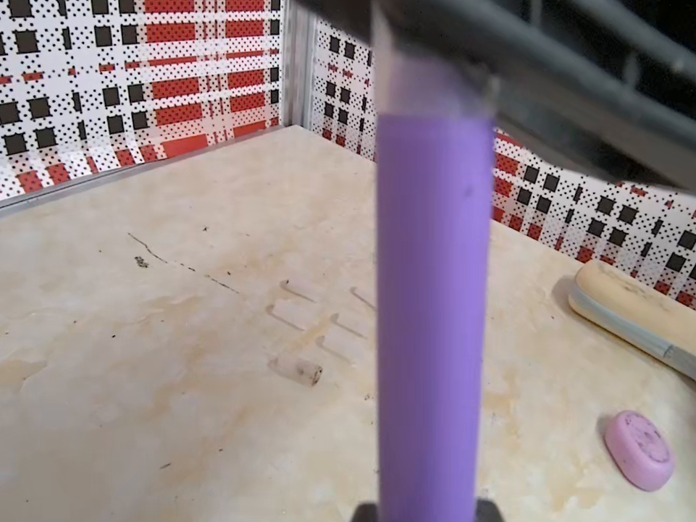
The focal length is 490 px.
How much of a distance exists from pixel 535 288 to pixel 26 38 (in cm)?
60.2

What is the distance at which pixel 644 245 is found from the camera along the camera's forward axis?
607 mm

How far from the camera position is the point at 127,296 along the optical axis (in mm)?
474

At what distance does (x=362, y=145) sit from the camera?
0.839 metres

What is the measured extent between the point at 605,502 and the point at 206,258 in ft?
1.375

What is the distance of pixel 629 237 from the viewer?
614mm

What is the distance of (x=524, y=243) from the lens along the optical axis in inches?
24.73

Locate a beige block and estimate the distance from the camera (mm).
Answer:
(654,322), 464 mm

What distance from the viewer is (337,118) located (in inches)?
33.29

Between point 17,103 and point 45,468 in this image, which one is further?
point 17,103

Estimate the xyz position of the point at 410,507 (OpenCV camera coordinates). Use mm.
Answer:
(8, 29, 61)

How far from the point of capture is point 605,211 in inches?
24.54

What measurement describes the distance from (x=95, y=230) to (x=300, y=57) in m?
0.437

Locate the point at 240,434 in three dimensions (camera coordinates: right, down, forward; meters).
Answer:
(-0.075, 0.117, 0.372)

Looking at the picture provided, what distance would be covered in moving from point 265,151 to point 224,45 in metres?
0.151

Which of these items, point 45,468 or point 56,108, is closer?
point 45,468

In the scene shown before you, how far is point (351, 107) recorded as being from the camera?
819 mm

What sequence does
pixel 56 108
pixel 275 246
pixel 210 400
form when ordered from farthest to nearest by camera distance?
pixel 56 108 > pixel 275 246 > pixel 210 400
